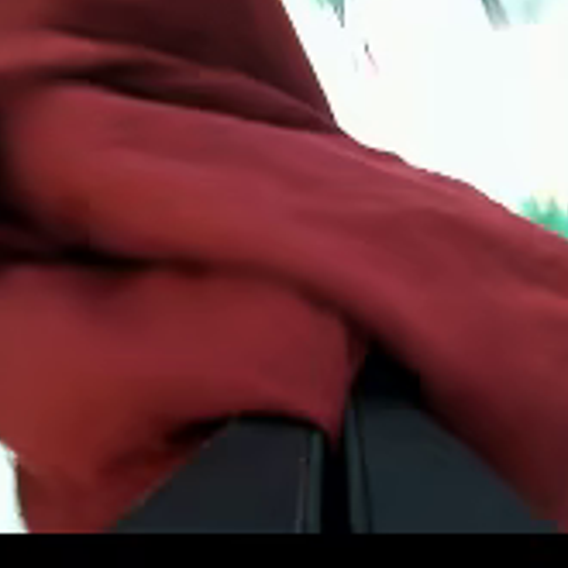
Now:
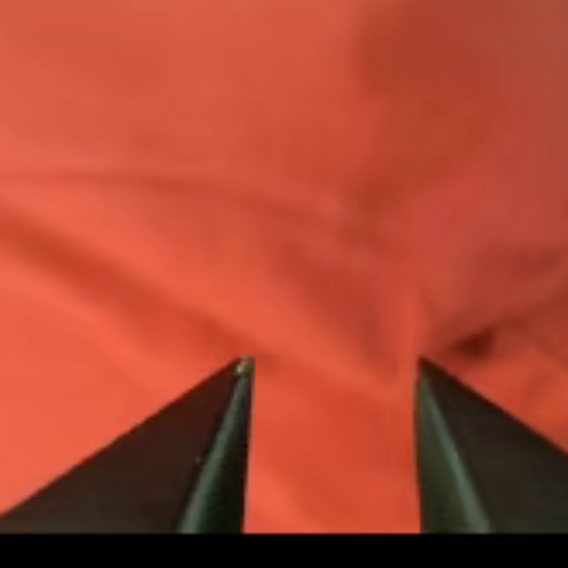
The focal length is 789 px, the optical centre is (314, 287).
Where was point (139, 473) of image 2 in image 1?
on the gripper
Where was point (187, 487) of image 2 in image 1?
on the gripper
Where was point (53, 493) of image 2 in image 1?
on the gripper
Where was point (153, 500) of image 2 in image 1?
on the gripper
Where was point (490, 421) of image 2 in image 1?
on the gripper
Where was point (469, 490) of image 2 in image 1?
on the gripper
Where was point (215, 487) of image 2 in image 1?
on the gripper
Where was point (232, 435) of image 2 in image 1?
on the gripper
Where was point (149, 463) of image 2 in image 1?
on the gripper
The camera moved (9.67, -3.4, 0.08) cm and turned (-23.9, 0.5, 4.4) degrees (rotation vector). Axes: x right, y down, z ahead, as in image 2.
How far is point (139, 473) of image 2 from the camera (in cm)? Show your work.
Same point in image 1: it moves with the camera, so can't triangulate
Depth ≈ 11.2 cm
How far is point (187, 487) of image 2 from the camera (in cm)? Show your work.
Same point in image 1: it moves with the camera, so can't triangulate
Depth ≈ 11.5 cm
